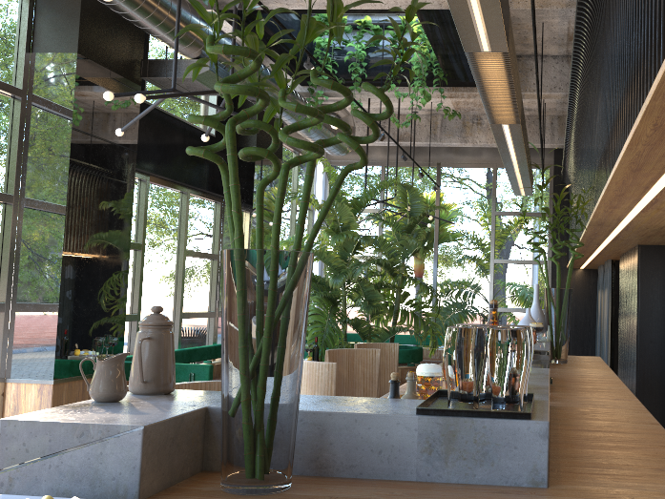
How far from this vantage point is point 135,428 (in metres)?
1.79

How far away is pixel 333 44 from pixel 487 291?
5352 mm

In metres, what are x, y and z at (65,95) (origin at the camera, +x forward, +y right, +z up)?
(6.90, -2.02, 1.19)

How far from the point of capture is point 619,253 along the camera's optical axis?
8.95 m

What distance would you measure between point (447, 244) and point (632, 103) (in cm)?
1132

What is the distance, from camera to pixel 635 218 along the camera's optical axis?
5249mm

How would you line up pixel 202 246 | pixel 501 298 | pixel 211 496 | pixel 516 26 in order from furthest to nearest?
pixel 501 298 > pixel 202 246 > pixel 516 26 > pixel 211 496

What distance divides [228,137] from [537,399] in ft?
3.73

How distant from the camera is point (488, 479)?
6.39 ft

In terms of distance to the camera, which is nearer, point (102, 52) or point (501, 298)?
point (102, 52)

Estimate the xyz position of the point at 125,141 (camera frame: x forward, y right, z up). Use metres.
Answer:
(7.66, -1.76, 0.93)

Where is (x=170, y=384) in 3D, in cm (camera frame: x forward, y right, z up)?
(236, -42, -36)

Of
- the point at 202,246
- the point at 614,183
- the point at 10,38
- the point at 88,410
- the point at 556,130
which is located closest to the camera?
the point at 88,410

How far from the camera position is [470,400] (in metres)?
2.04

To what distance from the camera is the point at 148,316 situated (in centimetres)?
238

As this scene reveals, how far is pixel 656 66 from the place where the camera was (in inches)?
89.7

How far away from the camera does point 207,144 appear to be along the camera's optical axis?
10.1m

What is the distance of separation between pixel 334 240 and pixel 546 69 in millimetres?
3302

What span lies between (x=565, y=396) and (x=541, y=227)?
10.5 m

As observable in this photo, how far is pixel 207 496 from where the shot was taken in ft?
6.07

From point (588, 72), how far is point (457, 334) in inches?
200

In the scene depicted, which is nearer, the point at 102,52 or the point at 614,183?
the point at 614,183

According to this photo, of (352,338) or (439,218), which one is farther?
(352,338)
